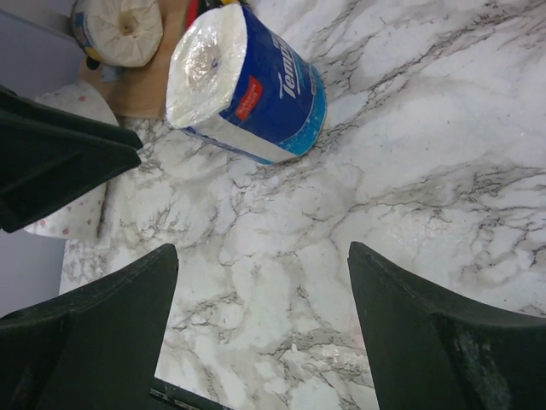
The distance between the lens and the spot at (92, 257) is 24.3 inches.
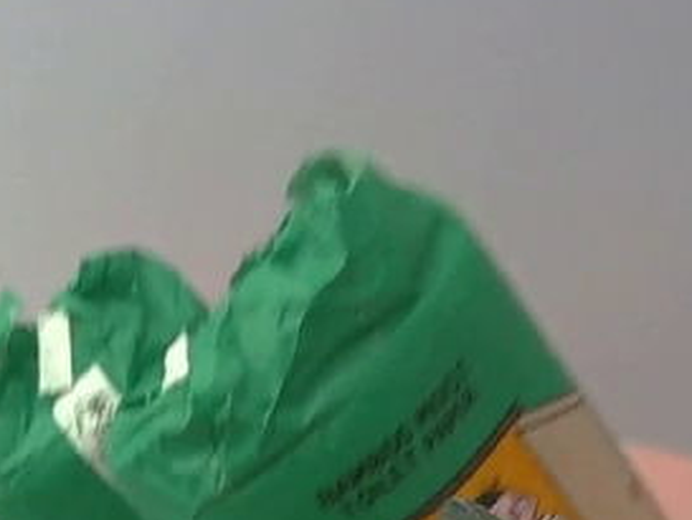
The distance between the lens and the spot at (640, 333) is 21.9 inches.
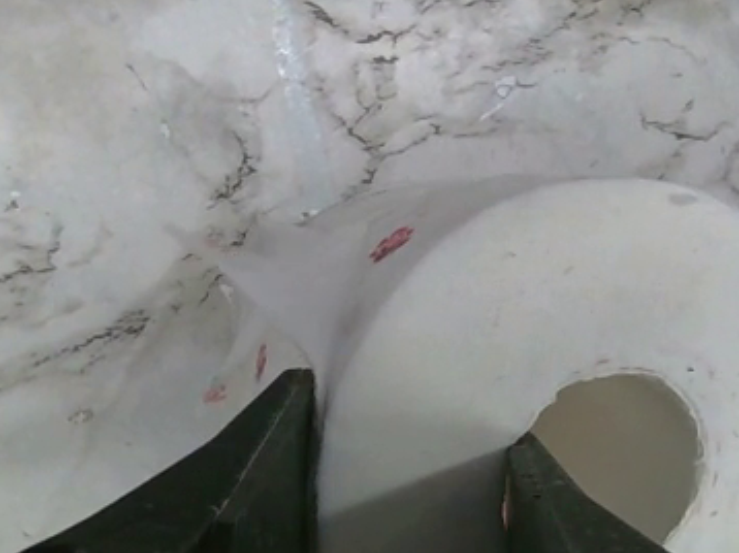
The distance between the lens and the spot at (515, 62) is 9.7 inches.
